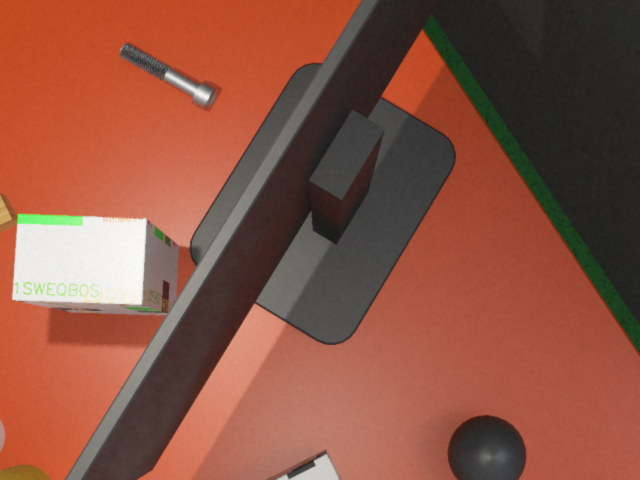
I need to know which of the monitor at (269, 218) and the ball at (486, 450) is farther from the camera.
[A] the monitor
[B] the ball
B
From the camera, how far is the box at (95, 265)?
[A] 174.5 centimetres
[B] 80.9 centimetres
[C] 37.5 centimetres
B
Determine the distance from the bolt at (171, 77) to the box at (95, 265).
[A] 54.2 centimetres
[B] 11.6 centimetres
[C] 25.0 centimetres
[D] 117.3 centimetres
C
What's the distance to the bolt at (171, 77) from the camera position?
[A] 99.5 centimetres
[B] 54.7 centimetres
A
